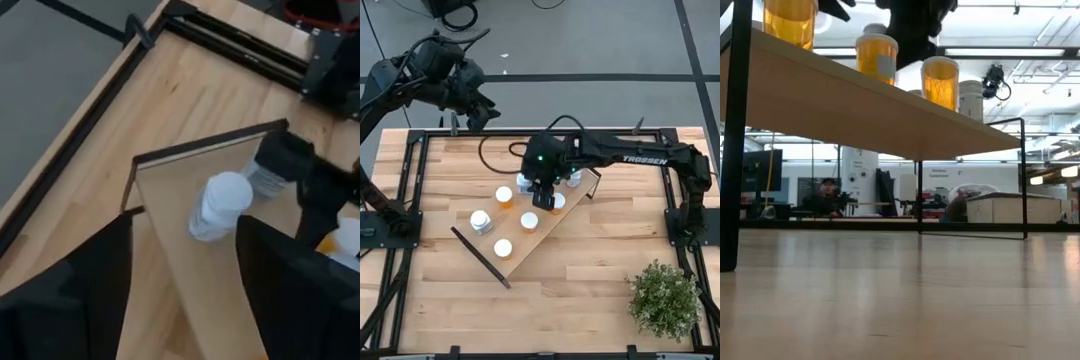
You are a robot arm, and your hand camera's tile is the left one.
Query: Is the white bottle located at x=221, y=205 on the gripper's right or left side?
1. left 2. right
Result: 2
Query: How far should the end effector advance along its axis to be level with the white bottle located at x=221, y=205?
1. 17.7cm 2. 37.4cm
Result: 1
